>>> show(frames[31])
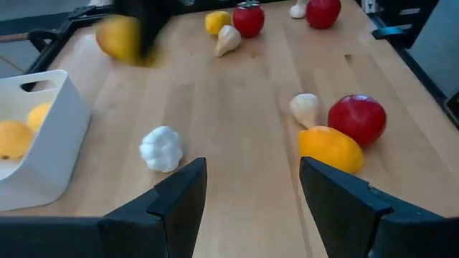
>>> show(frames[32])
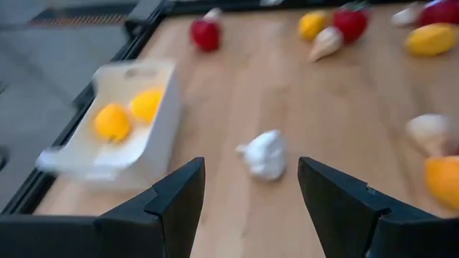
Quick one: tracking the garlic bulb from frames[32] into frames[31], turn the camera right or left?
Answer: left
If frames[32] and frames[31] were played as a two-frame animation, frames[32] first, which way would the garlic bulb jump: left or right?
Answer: left
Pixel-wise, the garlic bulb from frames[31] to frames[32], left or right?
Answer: right
